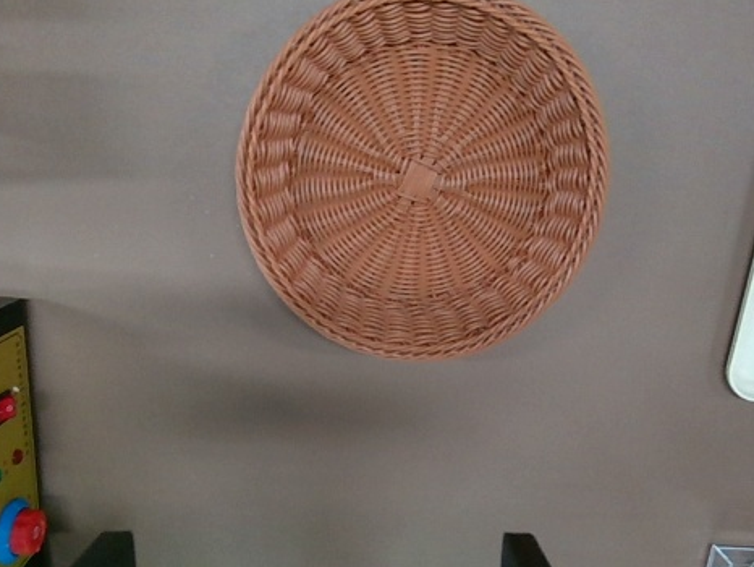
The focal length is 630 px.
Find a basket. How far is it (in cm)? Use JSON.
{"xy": [421, 164], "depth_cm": 53.4}
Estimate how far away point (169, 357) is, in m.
0.59
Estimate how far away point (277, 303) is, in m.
0.58
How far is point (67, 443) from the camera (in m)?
0.62
